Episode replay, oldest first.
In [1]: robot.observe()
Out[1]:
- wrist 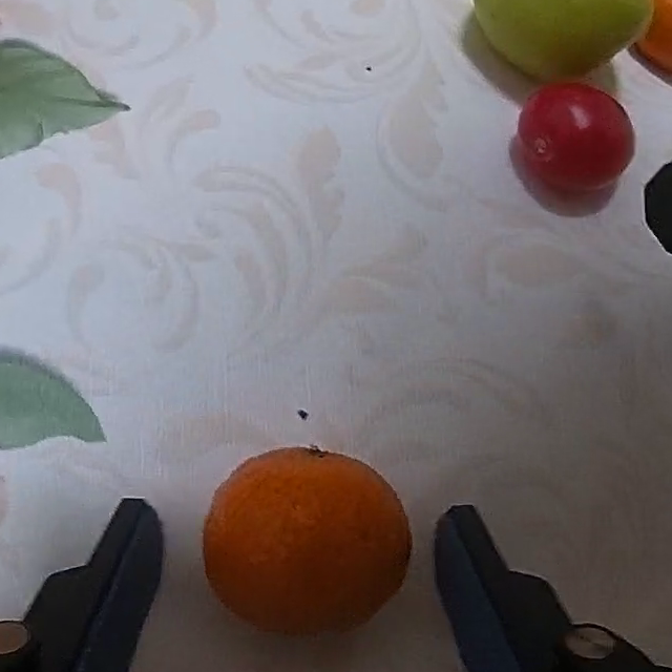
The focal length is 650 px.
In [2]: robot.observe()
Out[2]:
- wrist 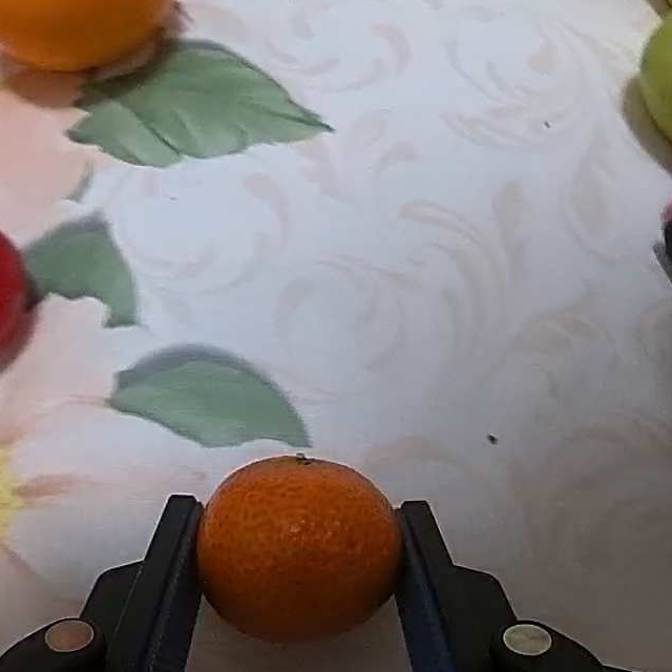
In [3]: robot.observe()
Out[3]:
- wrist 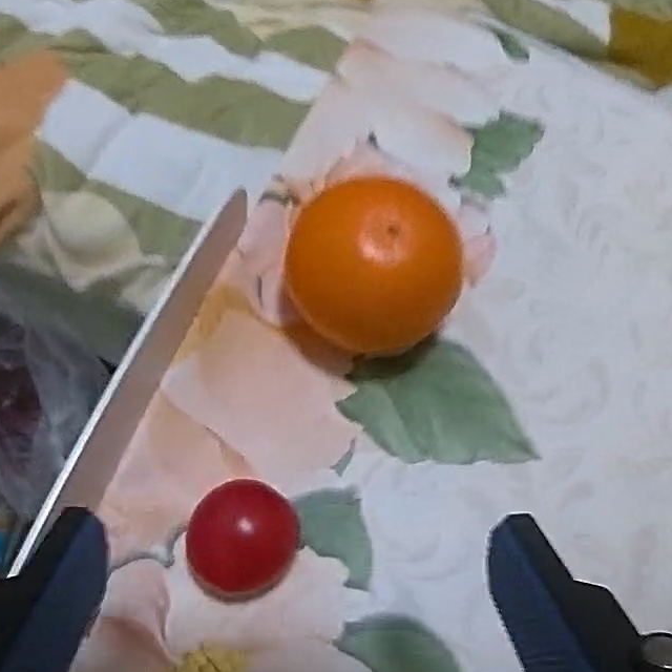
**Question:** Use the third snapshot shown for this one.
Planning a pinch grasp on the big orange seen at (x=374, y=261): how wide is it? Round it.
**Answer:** 6 cm

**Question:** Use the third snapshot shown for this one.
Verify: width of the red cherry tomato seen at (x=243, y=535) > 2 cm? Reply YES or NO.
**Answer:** YES

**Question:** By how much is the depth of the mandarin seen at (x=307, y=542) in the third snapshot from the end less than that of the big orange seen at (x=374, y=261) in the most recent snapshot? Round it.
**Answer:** 9 cm

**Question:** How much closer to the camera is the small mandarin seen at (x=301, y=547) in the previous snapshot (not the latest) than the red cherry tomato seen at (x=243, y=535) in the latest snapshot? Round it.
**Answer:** 7 cm

